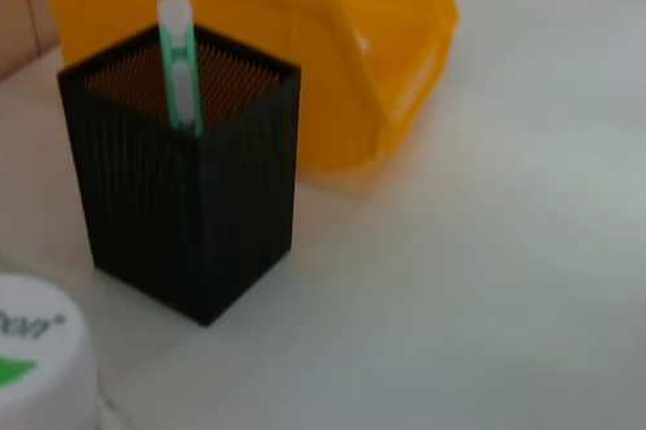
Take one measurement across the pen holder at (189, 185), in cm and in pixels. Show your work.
Real span ≈ 9.7 cm
Opposite edges: (76, 168), (295, 181)
Span in pixels = sqrt((295 - 76)^2 + (181 - 168)^2) = 219 px
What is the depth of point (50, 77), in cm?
51.1
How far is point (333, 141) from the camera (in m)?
0.434
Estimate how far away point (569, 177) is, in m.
0.484
